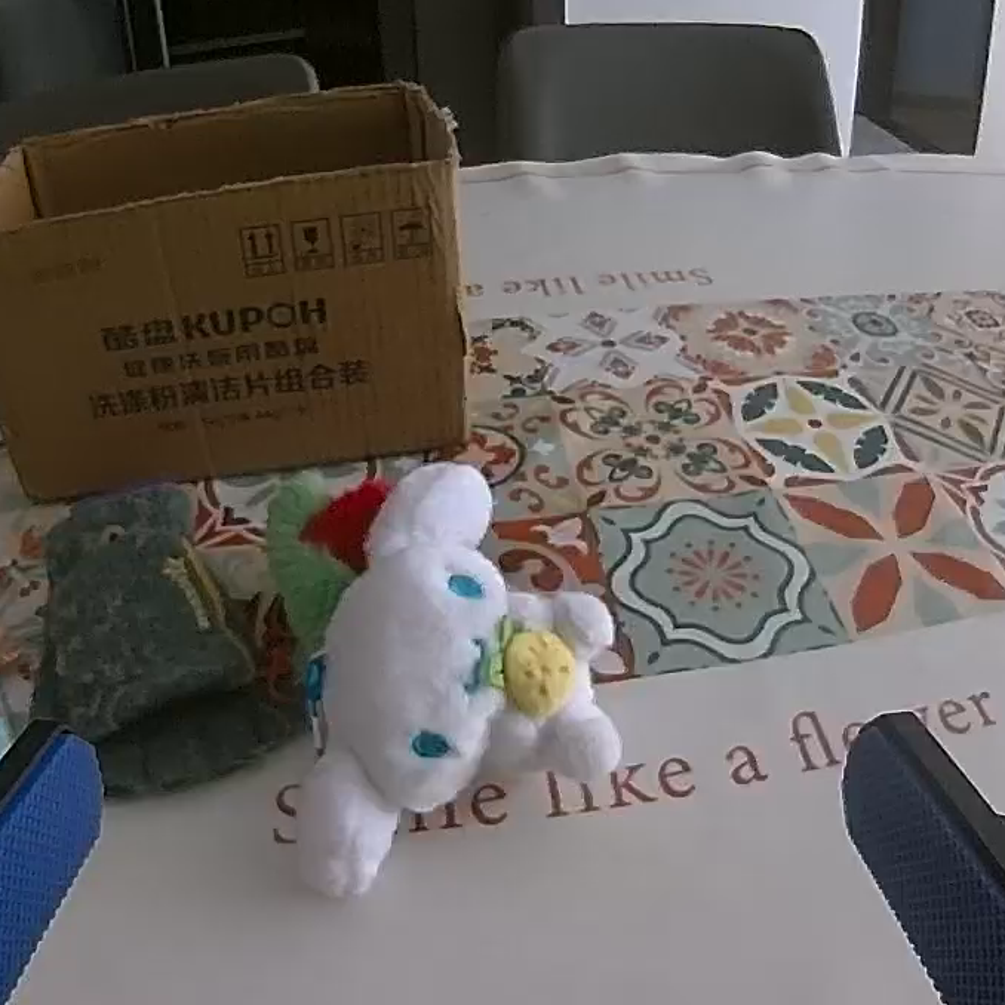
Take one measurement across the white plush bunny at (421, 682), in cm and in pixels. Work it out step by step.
True size: about 8.5 cm
Edges: (321, 670), (595, 705)
Apparent size = sqrt((595 - 321)^2 + (705 - 670)^2) = 276 px
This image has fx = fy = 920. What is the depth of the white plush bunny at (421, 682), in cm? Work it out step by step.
Distance = focal length * true size / apparent size = 920 * 8.5 / 276 = 28.3 cm
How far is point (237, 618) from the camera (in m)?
0.335
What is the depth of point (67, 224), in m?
0.348
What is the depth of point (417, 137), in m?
0.475
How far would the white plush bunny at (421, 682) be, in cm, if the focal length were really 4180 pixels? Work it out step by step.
Distance = focal length * true size / apparent size = 4180 * 8.5 / 276 = 128.7 cm
